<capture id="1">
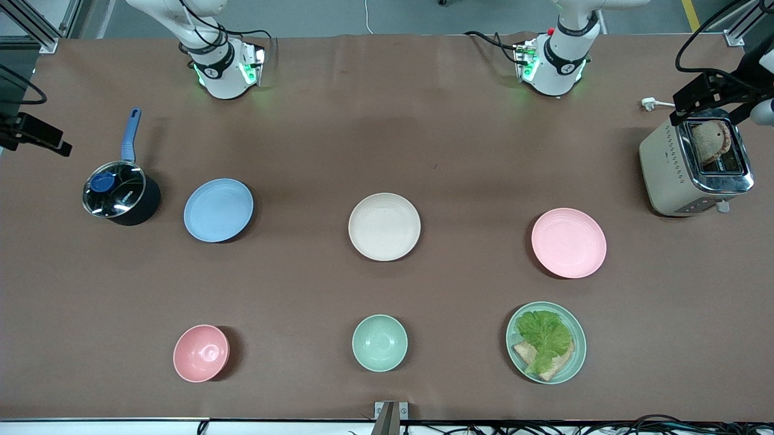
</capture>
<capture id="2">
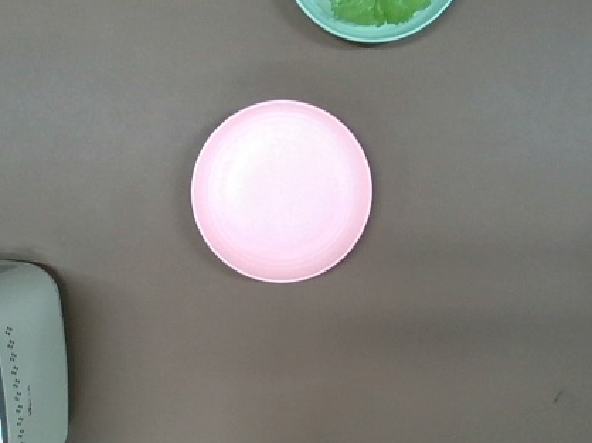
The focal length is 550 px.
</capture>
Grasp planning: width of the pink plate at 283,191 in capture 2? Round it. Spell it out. Twenty centimetres.
